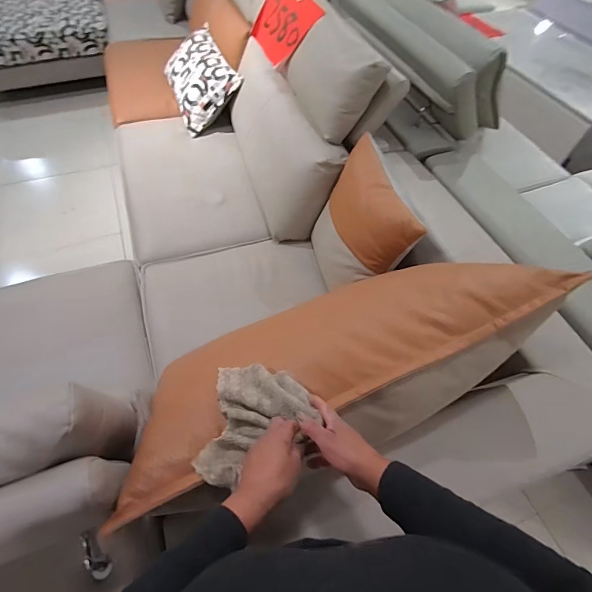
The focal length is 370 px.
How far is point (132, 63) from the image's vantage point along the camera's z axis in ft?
6.49

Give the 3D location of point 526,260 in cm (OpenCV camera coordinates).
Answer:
(64.4, -9.8, 106.4)

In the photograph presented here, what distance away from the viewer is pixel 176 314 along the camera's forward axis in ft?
3.95

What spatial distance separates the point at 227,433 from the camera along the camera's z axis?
1.732 ft

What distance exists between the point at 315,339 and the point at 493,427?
16.08 inches

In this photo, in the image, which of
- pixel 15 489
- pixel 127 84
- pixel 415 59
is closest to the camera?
pixel 15 489

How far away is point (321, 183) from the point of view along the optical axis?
1.21 metres

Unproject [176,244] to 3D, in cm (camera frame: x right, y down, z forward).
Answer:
(-46.6, -19.8, 138.9)

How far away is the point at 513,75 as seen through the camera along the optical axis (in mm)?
2178

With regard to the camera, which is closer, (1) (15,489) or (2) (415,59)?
(1) (15,489)

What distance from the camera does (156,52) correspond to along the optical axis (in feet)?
6.74

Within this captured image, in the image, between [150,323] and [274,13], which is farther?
[274,13]

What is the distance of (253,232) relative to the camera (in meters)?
1.43

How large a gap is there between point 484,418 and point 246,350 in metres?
0.51

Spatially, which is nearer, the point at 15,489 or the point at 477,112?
the point at 15,489

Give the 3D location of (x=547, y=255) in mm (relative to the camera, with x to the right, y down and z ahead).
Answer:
(684, -110, 1042)

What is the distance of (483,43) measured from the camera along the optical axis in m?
1.13

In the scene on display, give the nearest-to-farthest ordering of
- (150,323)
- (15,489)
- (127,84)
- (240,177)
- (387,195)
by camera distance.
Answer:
(15,489) → (387,195) → (150,323) → (240,177) → (127,84)

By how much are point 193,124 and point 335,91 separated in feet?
2.86

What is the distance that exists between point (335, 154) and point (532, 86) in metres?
1.78

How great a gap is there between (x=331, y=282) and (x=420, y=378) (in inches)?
24.46

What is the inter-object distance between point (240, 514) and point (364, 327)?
1.300 feet

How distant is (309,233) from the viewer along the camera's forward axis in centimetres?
133.9
